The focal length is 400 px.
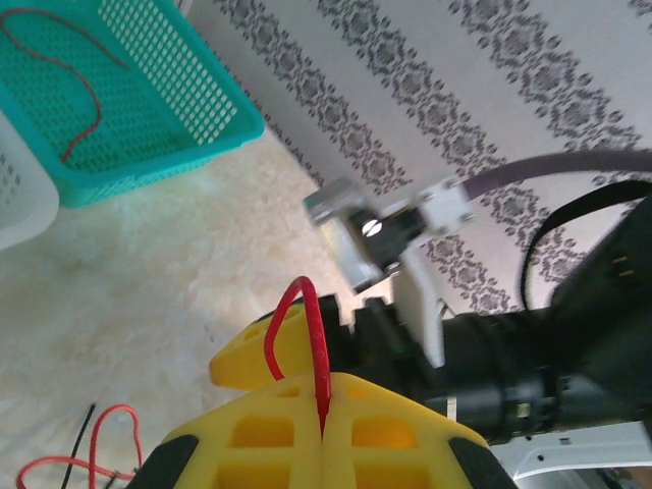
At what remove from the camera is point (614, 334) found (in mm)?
136

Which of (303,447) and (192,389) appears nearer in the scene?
(303,447)

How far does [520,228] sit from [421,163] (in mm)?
180

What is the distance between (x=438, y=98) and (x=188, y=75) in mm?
351

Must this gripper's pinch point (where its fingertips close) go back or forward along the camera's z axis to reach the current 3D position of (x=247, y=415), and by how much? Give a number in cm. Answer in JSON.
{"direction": "back", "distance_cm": 2.2}

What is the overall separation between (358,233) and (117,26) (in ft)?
1.895

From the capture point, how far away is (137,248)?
438mm

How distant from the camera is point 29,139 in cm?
31.6

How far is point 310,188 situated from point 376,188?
0.121 meters

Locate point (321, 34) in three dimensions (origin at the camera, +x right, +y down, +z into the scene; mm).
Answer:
(3, -338, 631)

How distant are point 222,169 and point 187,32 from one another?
7.01 inches

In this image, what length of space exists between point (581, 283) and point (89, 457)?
373mm

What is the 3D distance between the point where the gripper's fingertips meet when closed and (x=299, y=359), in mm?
119

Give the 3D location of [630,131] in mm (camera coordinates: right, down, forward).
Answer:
(382, -142, 487)

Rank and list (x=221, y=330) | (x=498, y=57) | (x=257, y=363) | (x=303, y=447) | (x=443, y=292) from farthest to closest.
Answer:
(x=443, y=292), (x=498, y=57), (x=221, y=330), (x=257, y=363), (x=303, y=447)

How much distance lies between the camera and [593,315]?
0.142m

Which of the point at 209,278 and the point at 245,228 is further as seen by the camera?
the point at 245,228

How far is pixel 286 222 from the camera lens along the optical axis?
59.5 cm

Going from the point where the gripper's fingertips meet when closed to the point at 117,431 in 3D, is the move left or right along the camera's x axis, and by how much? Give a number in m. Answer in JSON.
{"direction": "left", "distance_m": 0.177}

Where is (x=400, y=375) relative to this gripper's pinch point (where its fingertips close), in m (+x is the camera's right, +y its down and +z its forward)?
(0.031, 0.015, 0.061)

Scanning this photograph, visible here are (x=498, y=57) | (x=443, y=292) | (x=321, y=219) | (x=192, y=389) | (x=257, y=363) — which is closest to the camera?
(x=321, y=219)

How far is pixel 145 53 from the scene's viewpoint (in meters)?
0.541

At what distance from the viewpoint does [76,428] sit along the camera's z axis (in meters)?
0.331

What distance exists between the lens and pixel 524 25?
0.494 m

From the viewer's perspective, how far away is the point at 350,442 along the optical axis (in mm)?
63

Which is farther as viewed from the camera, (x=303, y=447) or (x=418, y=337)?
(x=418, y=337)

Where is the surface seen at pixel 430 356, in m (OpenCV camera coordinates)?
(0.045, 0.043, 0.161)
